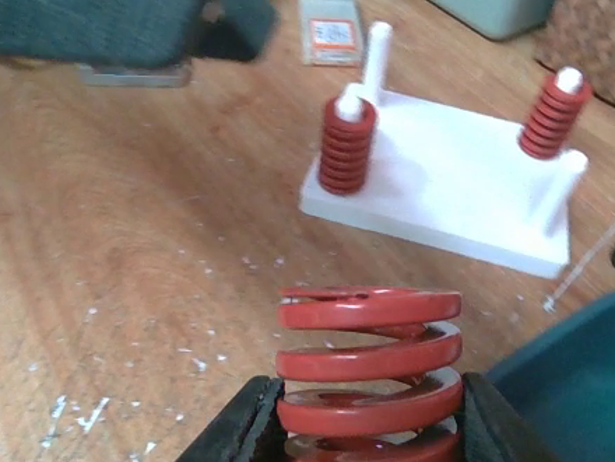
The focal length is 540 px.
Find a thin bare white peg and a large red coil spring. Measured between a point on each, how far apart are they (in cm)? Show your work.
Thin bare white peg: pixel (376, 56), depth ~ 34.5 cm
Large red coil spring: pixel (368, 356), depth ~ 7.7 cm
Offset across the image ~ 11.9 cm
Depth offset = 34.5 - 7.7 = 26.8 cm
Straight-line distance = sqrt(offset across the image**2 + depth offset**2) = sqrt(11.9**2 + 26.8**2) = 29.3 cm
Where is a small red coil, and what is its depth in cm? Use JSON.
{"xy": [347, 146], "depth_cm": 28.9}
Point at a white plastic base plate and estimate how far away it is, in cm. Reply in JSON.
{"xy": [446, 179], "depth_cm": 34.0}
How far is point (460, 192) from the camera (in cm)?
33.4
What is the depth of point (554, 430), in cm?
25.2
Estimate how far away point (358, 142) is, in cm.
28.9
